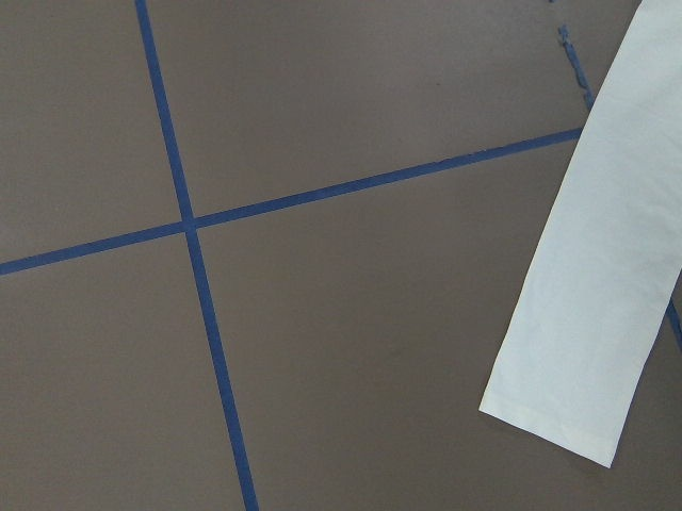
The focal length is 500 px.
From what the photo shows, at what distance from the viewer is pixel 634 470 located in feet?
1.377

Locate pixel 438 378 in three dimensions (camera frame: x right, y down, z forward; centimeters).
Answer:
(8.3, 10.2, 42.2)

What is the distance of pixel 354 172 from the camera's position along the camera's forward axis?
1.480ft

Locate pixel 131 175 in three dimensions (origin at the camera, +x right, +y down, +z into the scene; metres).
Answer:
(-0.184, -0.073, 0.434)

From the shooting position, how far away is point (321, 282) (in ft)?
1.409

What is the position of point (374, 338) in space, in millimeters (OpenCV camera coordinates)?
(28, 68, 424)

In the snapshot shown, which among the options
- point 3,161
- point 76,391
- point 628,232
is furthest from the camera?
point 628,232

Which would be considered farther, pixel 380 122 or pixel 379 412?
pixel 380 122

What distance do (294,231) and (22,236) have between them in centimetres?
22.8

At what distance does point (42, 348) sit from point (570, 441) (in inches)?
17.49

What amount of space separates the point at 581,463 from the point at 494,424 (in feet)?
0.263

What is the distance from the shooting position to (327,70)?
469 mm

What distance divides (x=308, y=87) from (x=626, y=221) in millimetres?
322

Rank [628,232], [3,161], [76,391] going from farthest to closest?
1. [628,232]
2. [3,161]
3. [76,391]

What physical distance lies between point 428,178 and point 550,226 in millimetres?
120

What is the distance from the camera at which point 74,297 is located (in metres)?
0.410

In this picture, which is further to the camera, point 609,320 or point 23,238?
point 609,320

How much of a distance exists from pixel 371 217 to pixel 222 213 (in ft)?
0.432

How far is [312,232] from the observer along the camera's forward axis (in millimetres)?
437

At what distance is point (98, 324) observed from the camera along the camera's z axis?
40.7 cm

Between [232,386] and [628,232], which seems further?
[628,232]

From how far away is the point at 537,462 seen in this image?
0.414 meters

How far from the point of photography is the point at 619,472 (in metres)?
0.418
